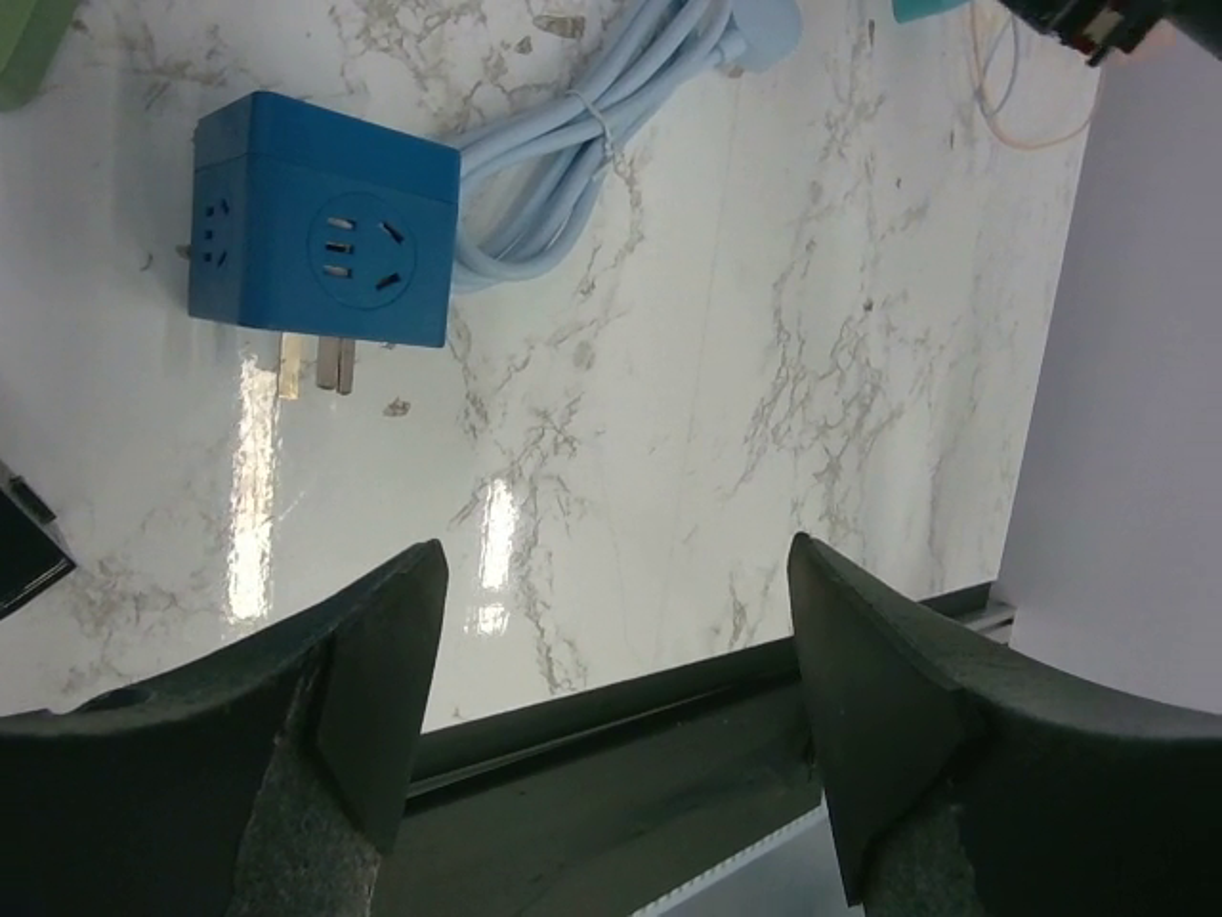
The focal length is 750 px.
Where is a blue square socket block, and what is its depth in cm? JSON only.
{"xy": [325, 211], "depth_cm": 19.4}
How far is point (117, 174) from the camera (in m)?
0.211
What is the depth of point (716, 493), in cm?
42.7
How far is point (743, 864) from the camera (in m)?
0.518
